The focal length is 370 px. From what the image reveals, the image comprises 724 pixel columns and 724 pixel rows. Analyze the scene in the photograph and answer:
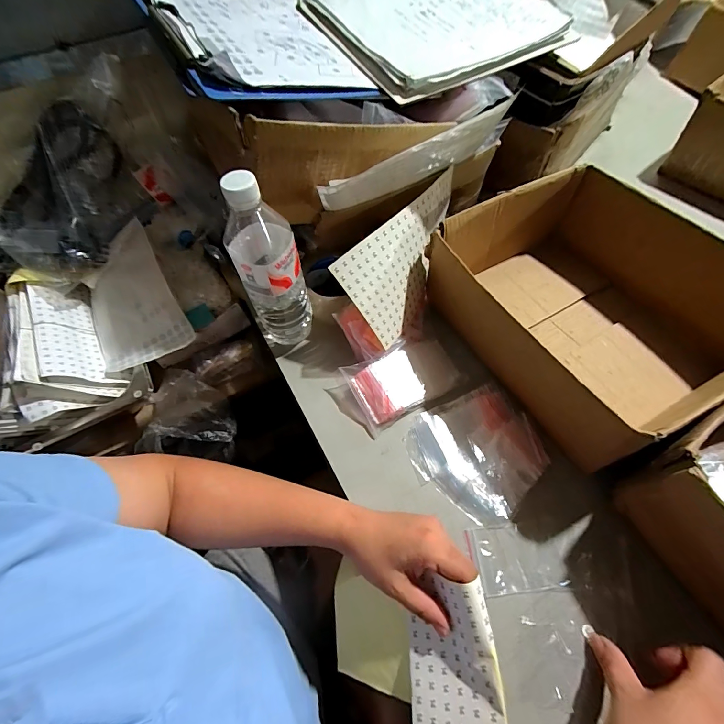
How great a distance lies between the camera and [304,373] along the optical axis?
48.3 cm

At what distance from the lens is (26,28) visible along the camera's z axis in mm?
452

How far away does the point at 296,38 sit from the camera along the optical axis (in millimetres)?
432

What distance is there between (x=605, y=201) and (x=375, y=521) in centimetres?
50.1

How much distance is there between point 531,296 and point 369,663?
0.479 metres

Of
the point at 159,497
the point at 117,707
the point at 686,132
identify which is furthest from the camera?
the point at 686,132

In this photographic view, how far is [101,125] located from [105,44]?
0.303 ft

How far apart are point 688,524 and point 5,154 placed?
879mm

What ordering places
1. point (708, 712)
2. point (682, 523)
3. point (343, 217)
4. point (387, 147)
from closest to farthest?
point (708, 712), point (682, 523), point (387, 147), point (343, 217)

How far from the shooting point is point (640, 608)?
0.339 meters

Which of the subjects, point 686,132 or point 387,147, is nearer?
point 387,147

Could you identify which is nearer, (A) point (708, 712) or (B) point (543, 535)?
(A) point (708, 712)

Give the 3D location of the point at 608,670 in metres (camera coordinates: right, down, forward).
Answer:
(0.196, 0.246, 0.292)

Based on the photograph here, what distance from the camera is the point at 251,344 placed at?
0.570m

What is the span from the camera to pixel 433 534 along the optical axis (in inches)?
12.13

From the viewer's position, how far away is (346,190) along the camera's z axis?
423 mm

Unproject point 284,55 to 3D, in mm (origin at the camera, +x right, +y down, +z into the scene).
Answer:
(-85, -337, 401)

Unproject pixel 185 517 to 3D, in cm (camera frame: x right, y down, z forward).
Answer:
(-16.8, 14.8, 34.9)

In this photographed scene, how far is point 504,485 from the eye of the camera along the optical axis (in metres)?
0.388

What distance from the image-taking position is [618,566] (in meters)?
0.356

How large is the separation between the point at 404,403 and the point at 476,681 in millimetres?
256

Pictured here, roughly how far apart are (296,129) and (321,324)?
0.237m

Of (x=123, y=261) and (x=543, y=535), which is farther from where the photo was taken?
(x=123, y=261)
